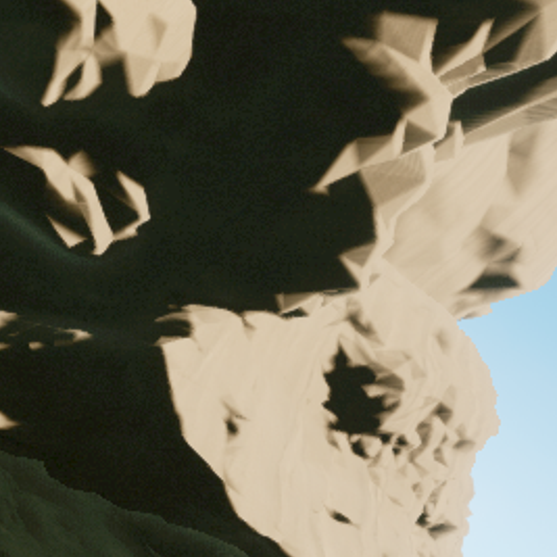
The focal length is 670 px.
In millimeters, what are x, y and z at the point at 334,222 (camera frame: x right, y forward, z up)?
(1244, 16425, 1301)

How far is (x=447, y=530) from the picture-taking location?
21.3 metres

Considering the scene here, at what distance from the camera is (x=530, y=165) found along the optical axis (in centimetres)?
2894

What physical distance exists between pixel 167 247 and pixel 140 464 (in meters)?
6.39

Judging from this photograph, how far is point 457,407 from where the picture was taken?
20.9 m

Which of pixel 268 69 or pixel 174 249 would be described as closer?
pixel 268 69

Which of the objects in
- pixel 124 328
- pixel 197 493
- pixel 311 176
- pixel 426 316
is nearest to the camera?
pixel 197 493

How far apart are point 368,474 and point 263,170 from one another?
9.09 m

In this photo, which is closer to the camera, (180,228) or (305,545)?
(305,545)

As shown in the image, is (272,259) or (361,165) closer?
(361,165)

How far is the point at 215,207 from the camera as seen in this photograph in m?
16.2

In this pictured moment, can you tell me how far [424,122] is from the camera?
1492cm

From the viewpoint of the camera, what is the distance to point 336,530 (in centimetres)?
1550

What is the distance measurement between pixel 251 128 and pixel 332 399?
8293 millimetres

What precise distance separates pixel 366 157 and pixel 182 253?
5203 mm

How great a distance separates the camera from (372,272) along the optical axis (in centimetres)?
1875

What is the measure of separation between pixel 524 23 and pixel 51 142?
33.1 ft

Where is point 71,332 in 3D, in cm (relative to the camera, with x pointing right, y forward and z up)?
(-473, 1464, -124)

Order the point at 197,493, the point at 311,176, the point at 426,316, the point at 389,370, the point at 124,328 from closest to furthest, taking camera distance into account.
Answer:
the point at 197,493 < the point at 311,176 < the point at 124,328 < the point at 389,370 < the point at 426,316

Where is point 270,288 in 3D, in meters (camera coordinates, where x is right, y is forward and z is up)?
(-0.30, 17.30, -0.30)

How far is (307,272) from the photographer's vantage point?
56.3 feet

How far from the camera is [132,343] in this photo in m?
14.9

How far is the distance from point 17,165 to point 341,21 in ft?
23.3
